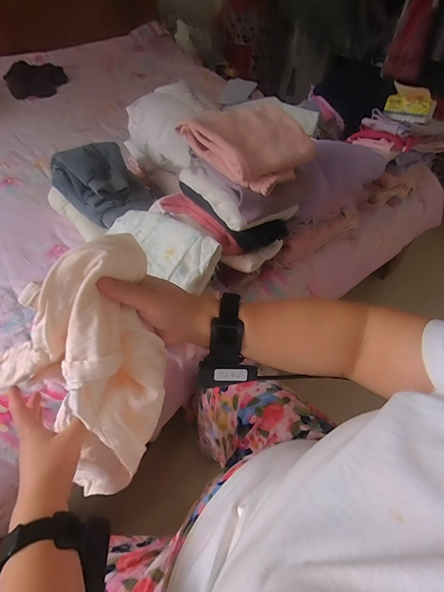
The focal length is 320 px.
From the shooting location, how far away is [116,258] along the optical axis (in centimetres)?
30.2

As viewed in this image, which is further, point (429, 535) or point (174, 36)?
point (174, 36)

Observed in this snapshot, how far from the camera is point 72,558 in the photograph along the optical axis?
11.52 inches

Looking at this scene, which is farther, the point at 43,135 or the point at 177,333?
the point at 43,135

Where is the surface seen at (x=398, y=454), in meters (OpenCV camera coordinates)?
(0.118, 0.106, 0.215)

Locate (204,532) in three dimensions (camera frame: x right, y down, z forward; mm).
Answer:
(-18, 242, 328)

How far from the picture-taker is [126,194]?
79.7cm

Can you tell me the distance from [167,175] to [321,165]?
0.453m

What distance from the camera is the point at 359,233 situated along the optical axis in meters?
0.975

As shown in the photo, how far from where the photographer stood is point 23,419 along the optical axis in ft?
1.261

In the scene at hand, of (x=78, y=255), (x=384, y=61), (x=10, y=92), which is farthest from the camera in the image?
(x=384, y=61)

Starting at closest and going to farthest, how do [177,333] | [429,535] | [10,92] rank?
[429,535]
[177,333]
[10,92]

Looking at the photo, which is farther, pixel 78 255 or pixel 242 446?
pixel 242 446

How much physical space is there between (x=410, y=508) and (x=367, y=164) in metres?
0.868

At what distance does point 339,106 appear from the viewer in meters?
2.442

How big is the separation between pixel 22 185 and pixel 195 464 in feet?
3.492

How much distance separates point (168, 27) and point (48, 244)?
2.064 meters

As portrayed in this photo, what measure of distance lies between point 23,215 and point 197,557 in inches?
37.89

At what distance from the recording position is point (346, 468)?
0.226 meters

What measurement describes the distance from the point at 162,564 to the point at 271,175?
590 mm

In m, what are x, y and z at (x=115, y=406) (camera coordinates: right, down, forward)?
(-0.112, 0.116, 0.336)

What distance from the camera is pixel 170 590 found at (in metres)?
0.321

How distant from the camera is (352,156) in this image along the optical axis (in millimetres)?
833
